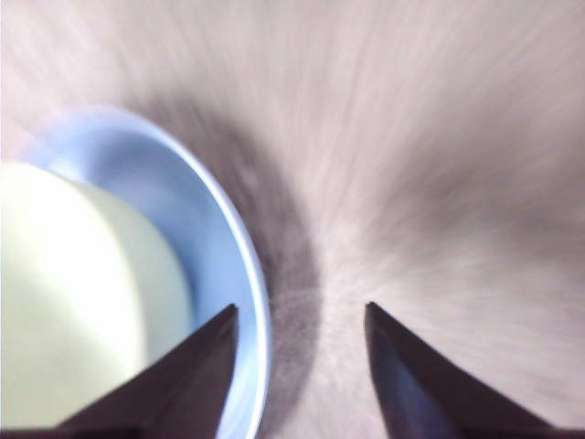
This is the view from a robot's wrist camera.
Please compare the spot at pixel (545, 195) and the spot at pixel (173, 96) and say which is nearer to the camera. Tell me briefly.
the spot at pixel (545, 195)
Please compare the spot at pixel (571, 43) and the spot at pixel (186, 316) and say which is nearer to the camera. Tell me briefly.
the spot at pixel (571, 43)
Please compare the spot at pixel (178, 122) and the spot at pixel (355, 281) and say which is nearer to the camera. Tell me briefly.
the spot at pixel (355, 281)
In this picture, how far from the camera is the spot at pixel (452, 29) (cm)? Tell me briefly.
I'd say 14.2 centimeters.
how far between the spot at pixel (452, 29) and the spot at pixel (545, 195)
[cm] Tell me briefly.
Approximately 6.4 centimeters.
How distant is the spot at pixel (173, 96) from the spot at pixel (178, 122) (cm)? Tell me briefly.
~1.3 centimeters
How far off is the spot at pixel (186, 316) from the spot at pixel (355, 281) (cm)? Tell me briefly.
Around 7.5 centimeters.
